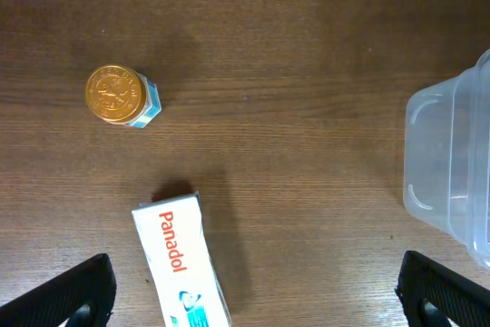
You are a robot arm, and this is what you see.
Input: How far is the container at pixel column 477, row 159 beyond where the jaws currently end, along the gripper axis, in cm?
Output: Depth-wise, along the approach, the container at pixel column 477, row 159 lies in front of the fingers by 8.0 cm.
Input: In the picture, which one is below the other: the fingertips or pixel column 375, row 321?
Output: Pixel column 375, row 321 appears below the fingertips in the picture.
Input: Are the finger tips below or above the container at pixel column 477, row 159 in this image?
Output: In the image, the finger tips are below the container at pixel column 477, row 159.
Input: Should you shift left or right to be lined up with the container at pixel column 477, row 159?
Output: Horizontally, the container at pixel column 477, row 159 is offset from the gripper to the right.
